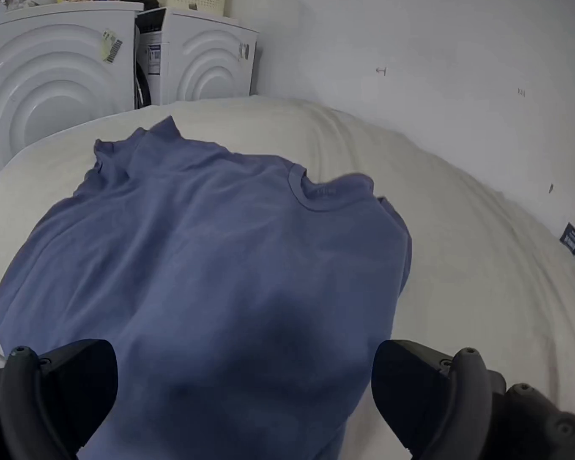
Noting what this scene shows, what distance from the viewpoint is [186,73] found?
69.2cm

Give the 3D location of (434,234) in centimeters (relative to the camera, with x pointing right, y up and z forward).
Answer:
(20.3, -0.7, 29.8)

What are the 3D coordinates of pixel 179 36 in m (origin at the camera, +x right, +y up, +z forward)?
(-0.327, 0.654, 0.572)

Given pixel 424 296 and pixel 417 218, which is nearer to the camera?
pixel 424 296

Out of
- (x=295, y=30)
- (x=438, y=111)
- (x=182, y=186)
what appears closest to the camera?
(x=182, y=186)

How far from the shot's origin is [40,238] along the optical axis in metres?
0.144

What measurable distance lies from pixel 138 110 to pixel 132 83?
0.188 metres

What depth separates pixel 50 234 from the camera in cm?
15.3

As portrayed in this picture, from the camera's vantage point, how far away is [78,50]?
1.079 feet

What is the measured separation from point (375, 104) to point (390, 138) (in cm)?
30.6

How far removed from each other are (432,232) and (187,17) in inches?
36.06

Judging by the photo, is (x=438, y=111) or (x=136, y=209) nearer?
(x=136, y=209)

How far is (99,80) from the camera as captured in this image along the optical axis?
43.0 cm

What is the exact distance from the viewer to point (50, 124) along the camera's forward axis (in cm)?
36.2

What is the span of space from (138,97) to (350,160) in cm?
70.1

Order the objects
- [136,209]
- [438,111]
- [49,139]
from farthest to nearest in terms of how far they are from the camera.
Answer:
[438,111] → [49,139] → [136,209]

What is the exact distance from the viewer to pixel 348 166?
398 mm

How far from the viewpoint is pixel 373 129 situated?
0.831 m

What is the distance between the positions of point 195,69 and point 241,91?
1.076ft

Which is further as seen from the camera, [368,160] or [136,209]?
[368,160]

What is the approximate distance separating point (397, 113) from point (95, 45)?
1.137 metres

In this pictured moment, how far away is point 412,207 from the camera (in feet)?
1.122

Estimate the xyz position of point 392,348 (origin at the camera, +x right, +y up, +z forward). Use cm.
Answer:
(4.2, -4.5, 8.1)
